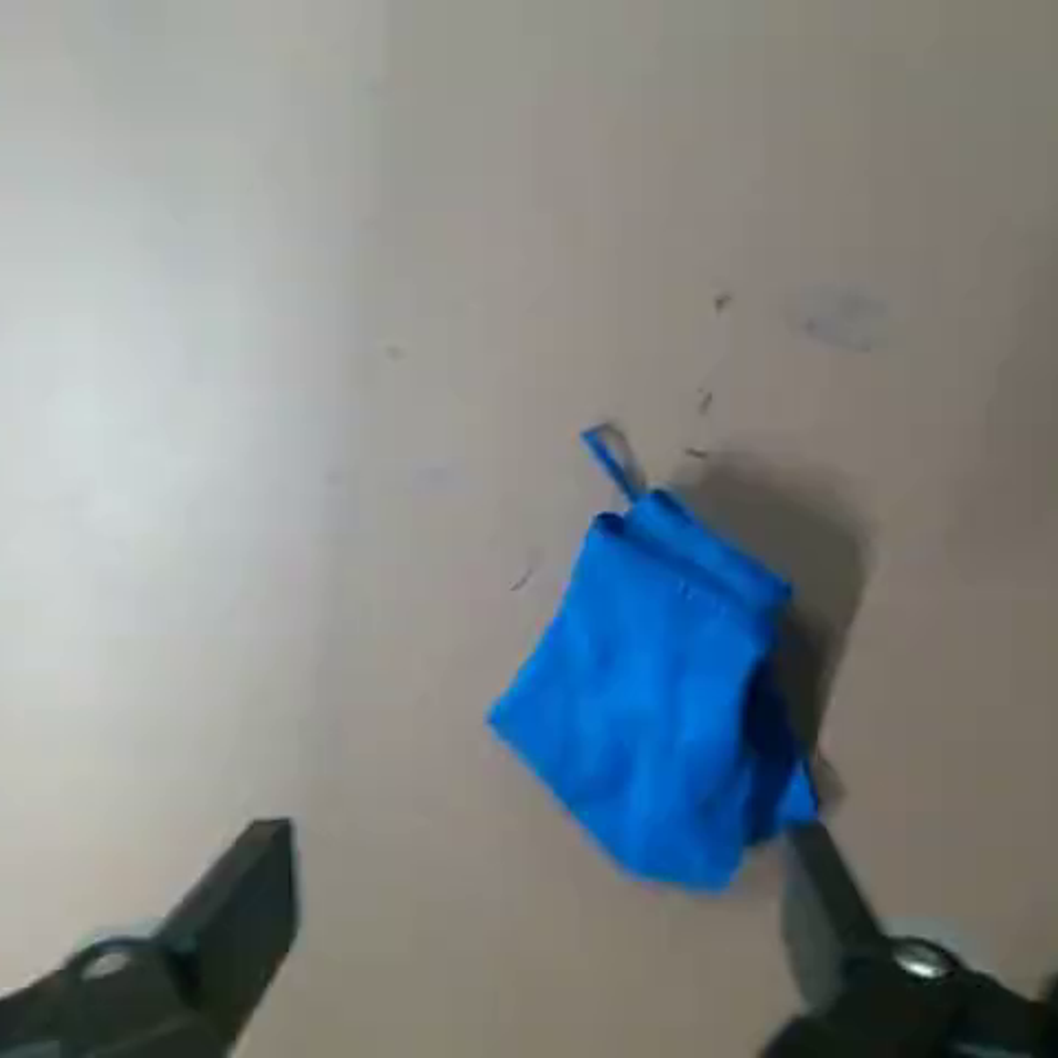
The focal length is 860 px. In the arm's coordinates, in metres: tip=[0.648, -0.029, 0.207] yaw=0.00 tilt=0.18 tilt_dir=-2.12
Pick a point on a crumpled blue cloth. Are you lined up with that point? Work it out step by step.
Crumpled blue cloth: pixel (660, 693)
Where the gripper would land: (612, 556)
Offset right in the picture ≈ 0.019 m
Offset up in the picture ≈ -0.056 m
Picture right, in the arm's axes = (cos(yaw), sin(yaw)) = (cos(0.00), sin(0.00)) = (1.000, 0.000)
Picture up, in the arm's axes = (-sin(yaw), cos(yaw)) = (0.000, 1.000)
Move = offset right × picture right + offset up × picture up = 0.019 × (1.000, 0.000) + (-0.056) × (0.000, 1.000) = (0.019, -0.056) m
Target = tip + move = (0.648, -0.029) + (0.019, -0.056) = (0.667, -0.085) m
Length of the move = √(0.019² + (-0.056)²) = 0.059 m
Lined up (within 0.02 m)? 0.059 ≥ 0.02, so no
